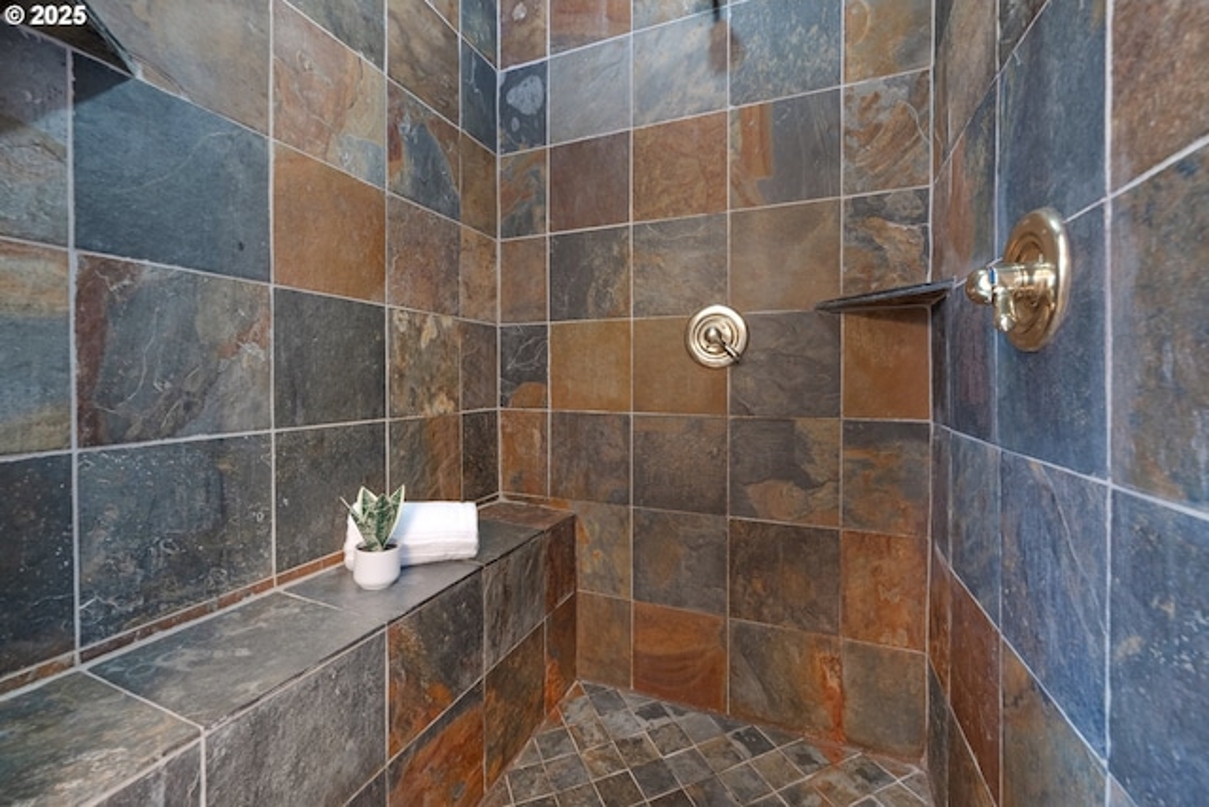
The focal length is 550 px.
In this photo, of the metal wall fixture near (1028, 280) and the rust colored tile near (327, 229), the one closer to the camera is the metal wall fixture.
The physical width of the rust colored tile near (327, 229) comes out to 25.2 centimeters.
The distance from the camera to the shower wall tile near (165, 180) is 90.6 centimeters.
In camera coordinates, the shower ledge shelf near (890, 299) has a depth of 115.5 centimeters.
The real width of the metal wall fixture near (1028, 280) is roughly 18.2 centimeters.
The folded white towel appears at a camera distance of 119.0 centimeters.
